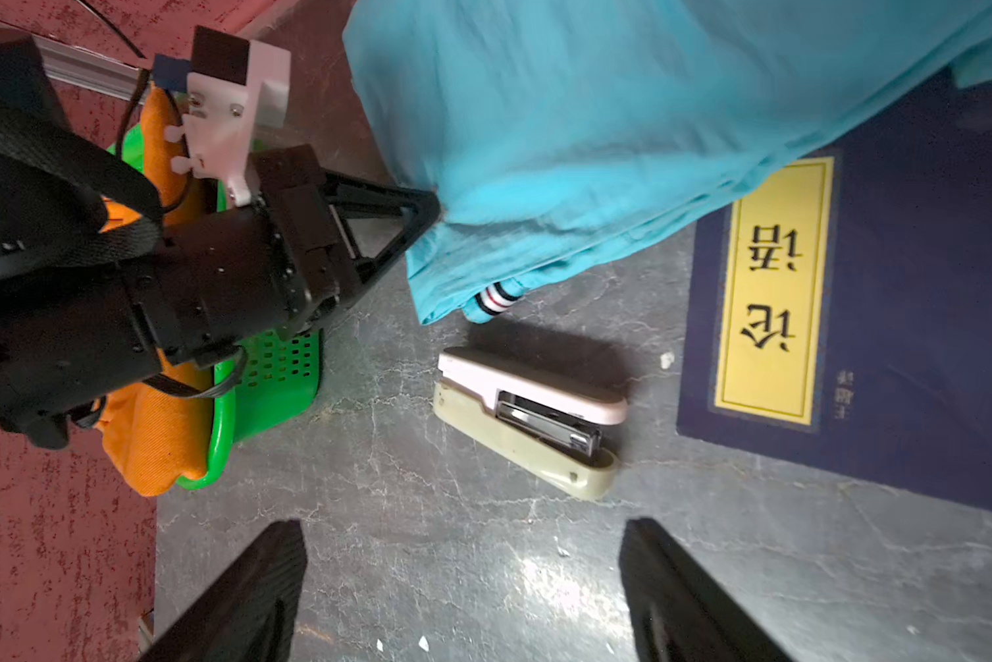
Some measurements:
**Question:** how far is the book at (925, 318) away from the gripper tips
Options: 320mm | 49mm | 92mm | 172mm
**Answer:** 172mm

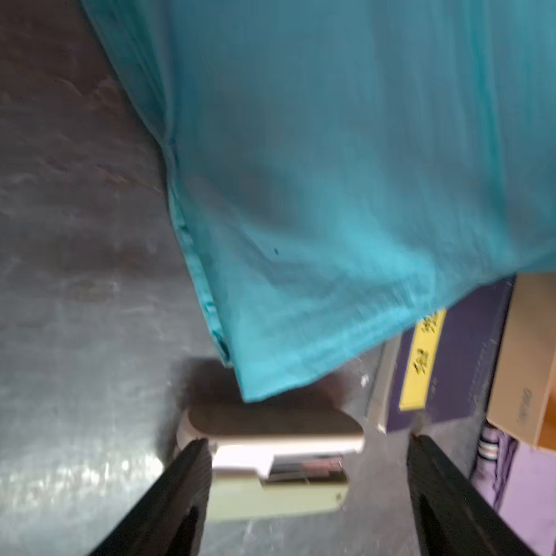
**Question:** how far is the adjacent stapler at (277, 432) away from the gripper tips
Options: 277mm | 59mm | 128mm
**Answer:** 59mm

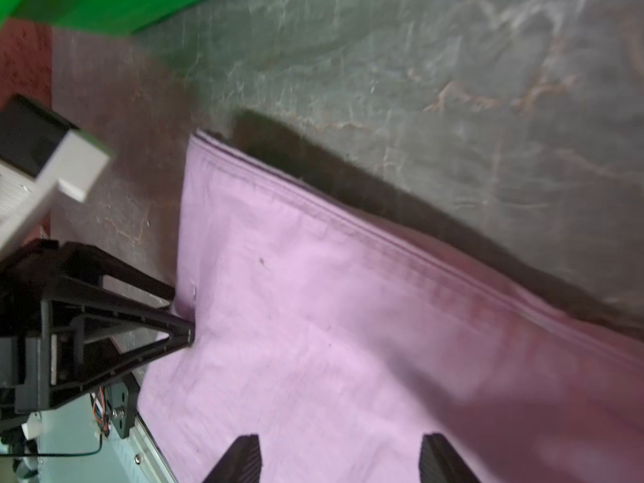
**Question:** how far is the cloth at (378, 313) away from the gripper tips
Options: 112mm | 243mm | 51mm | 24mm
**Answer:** 51mm

